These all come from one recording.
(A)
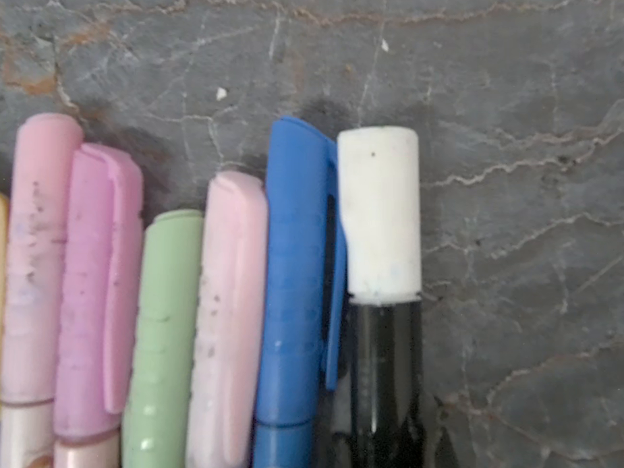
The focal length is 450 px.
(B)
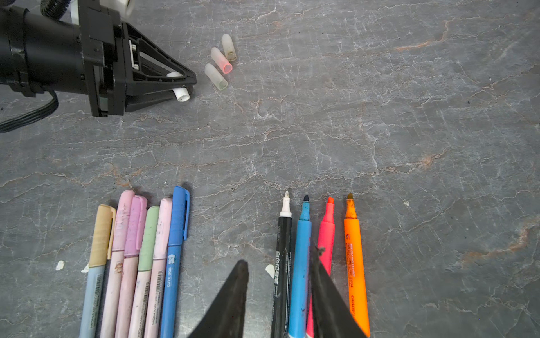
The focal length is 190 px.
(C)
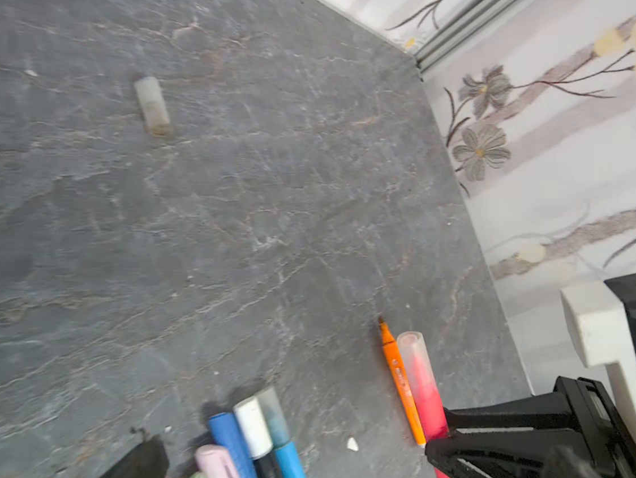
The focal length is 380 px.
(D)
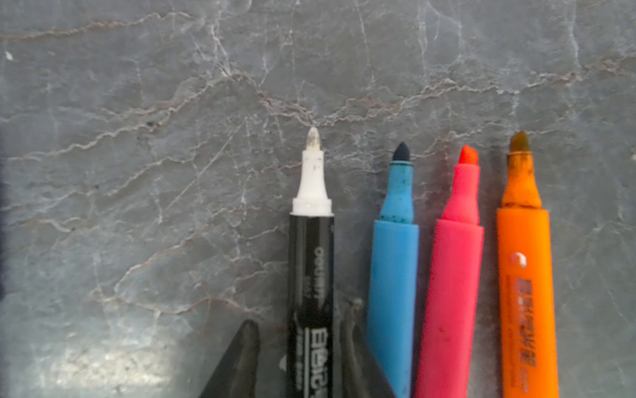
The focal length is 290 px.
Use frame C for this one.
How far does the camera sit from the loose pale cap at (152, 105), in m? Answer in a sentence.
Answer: I'd say 0.272 m.
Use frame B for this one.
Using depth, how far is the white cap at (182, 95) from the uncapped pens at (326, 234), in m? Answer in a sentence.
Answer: It comes to 0.232 m.
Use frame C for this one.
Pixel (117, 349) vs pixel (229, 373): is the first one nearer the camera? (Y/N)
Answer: Y
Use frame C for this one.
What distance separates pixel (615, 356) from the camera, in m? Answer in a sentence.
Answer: That's 0.157 m.
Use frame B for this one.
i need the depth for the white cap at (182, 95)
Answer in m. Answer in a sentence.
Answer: The white cap at (182, 95) sits about 0.244 m away.
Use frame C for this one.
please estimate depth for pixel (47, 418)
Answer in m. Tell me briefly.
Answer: 0.189 m from the camera.
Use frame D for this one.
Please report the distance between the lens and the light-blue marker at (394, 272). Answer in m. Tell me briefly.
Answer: Roughly 0.095 m from the viewpoint.
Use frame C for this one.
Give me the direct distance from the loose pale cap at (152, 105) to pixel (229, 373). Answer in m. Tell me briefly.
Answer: Straight line: 0.178 m.
